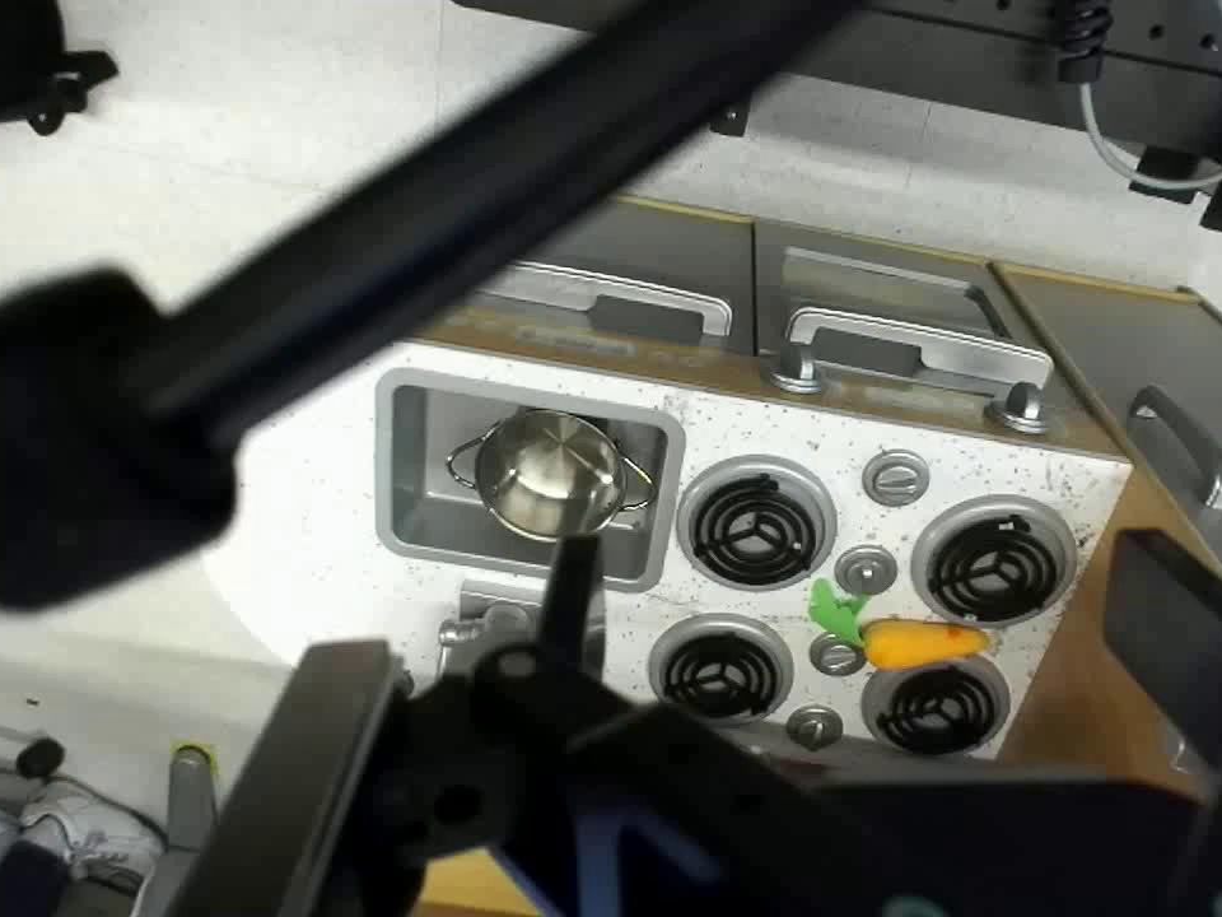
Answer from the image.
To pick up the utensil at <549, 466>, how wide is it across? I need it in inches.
4.9 in

